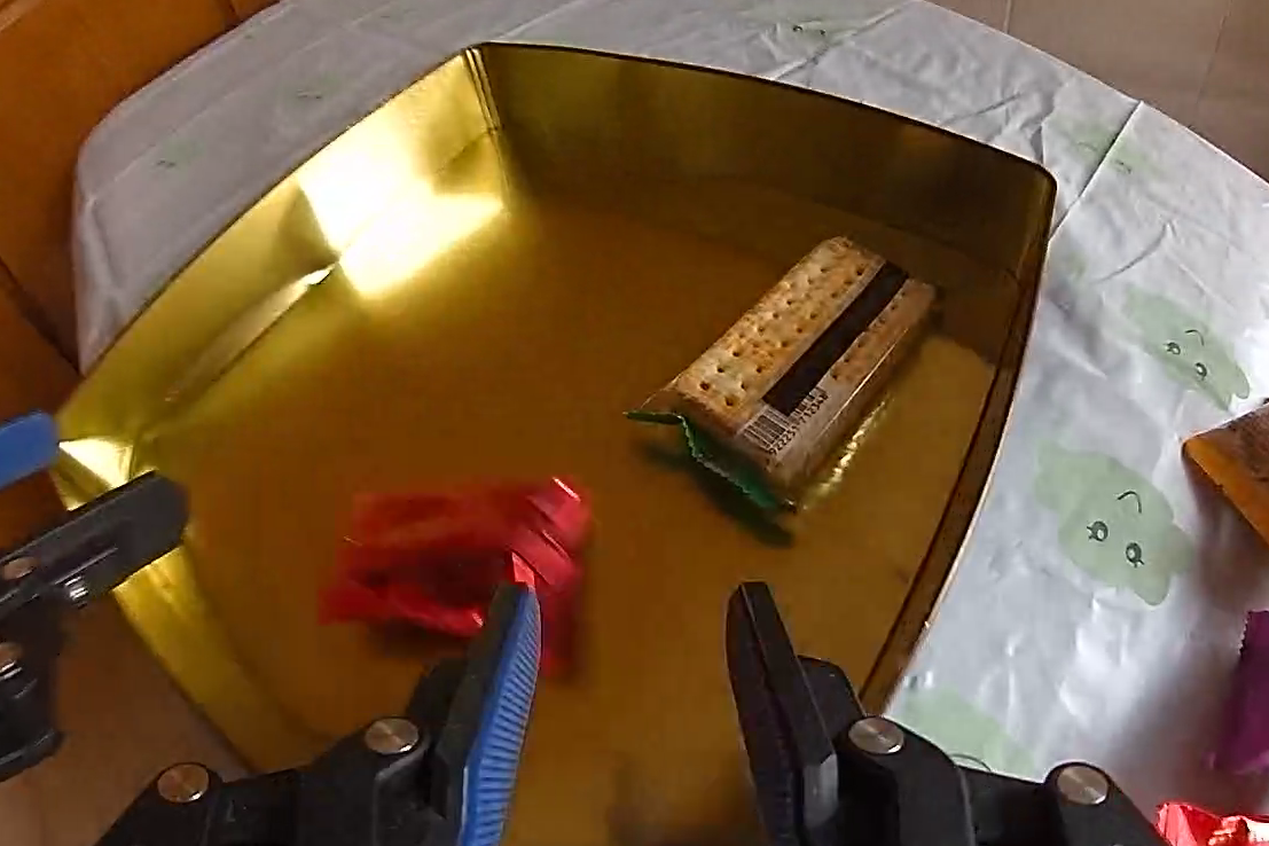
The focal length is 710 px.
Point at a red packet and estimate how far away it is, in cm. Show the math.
Position in the image: (464, 559)
Opposite edges: (444, 638), (482, 486)
Size in pixels = √((482 - 444)² + (638 - 486)²) = 157 px
Physical size ≈ 4.3 cm
Depth = focal length × physical size / size in pixels = 710 × 4.3 / 157 = 19.4 cm
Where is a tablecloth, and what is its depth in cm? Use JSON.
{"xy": [1106, 256], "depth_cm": 24.1}
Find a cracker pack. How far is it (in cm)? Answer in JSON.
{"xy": [803, 365], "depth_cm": 20.8}
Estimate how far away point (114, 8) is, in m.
0.49
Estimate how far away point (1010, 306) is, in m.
0.23
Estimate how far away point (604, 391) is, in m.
0.23
